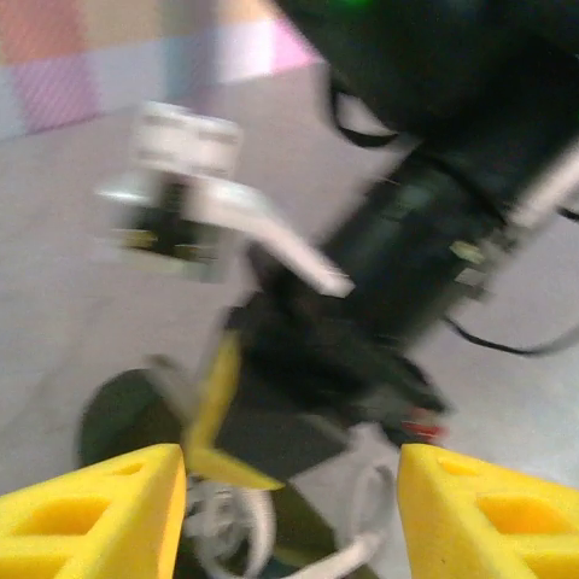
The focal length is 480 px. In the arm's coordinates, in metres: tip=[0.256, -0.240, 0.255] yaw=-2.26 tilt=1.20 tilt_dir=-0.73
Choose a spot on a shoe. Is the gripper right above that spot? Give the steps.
Shoe: at (121, 416)
Spot straight below the gripper: below the picture
Error right in the picture ~ -0.085 m
Error up in the picture ~ 0.110 m
Picture right, in the arm's axes = (cos(yaw), sin(yaw)) = (cos(-2.26), sin(-2.26)) = (-0.636, -0.772)
Picture up, in the arm's axes = (-sin(yaw), cos(yaw)) = (0.772, -0.636)
Move = error right * picture right + error up * picture up = -0.085 * (-0.636, -0.772) + 0.110 * (0.772, -0.636) = (0.139, -0.004) m
Target = tip + move = (0.256, -0.240) + (0.139, -0.004) = (0.395, -0.244) m
Distance to move = sqrt(0.139**2 + (-0.004)**2) = 0.139 m
Lined up (within 0.02 m)? 0.139 >= 0.02, so no
